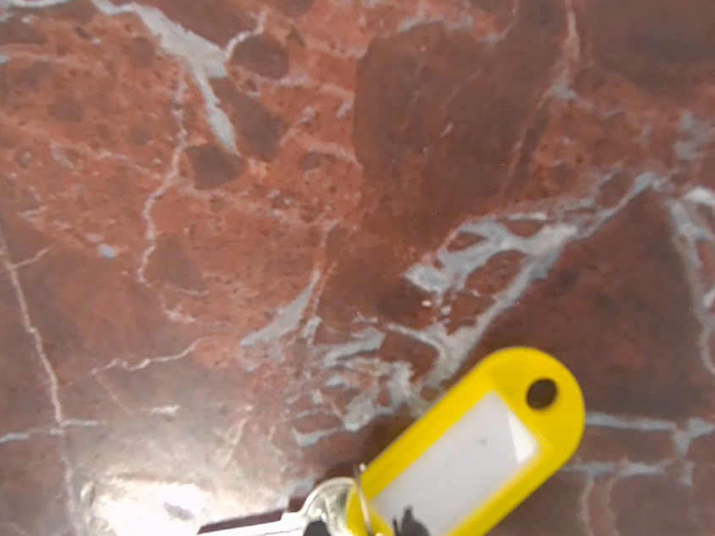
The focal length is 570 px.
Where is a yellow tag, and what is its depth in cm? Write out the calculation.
Position in the image: (476, 454)
Edge pixels: (424, 415), (510, 511)
Size in pixels = sqrt((510 - 424)^2 + (511 - 415)^2) = 129 px
True size ≈ 2.1 cm
Depth = focal length * true size / size in pixels = 570 * 2.1 / 129 = 9.3 cm
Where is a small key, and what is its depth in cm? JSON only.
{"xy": [325, 503], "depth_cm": 10.8}
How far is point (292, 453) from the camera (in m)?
0.11
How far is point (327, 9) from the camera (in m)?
0.10
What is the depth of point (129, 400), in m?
0.11
